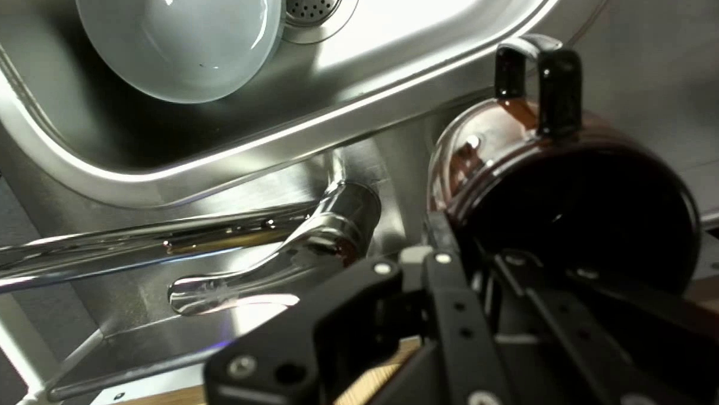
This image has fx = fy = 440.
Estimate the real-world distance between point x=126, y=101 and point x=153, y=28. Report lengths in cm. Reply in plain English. 8.0 centimetres or so.
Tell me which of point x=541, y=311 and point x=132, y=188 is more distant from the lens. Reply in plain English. Point x=132, y=188, I'd say.
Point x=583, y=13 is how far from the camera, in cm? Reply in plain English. Close to 27.3 centimetres.
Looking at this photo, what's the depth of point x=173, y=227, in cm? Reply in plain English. 27.6 centimetres, roughly.
